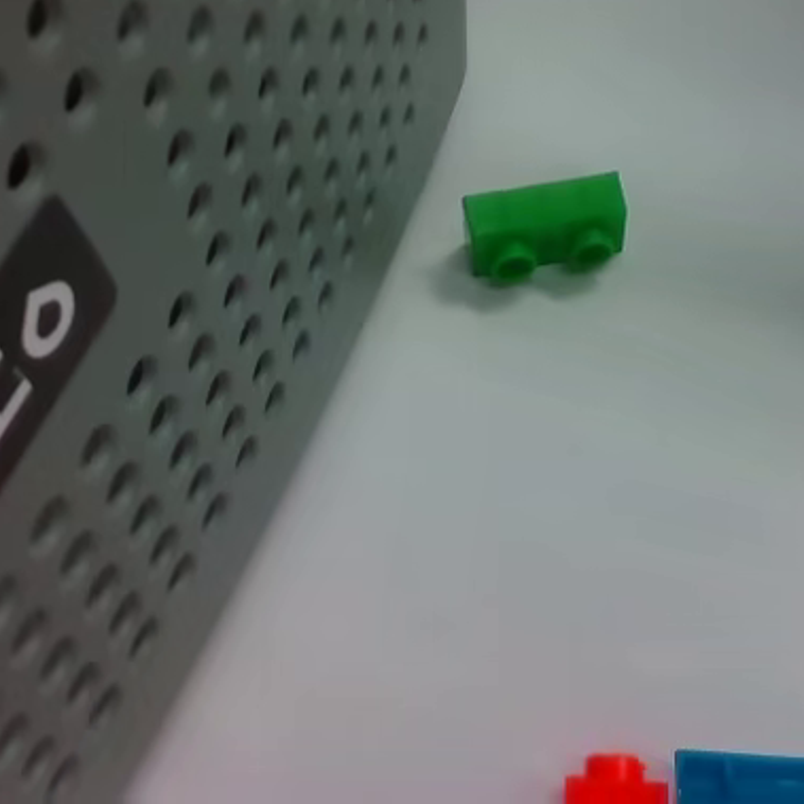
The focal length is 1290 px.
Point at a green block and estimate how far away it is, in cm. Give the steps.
Position in the image: (556, 221)
Edges: (470, 242), (625, 218)
Size in pixels = sqrt((625 - 470)**2 + (242 - 218)**2) = 157 px
Real size ~ 3.1 cm
Distance from the camera = focal length * real size / size in pixels = 1290 * 3.1 / 157 = 25.5 cm
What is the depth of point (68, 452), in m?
0.15
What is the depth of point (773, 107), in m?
0.28
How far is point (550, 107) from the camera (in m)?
0.29
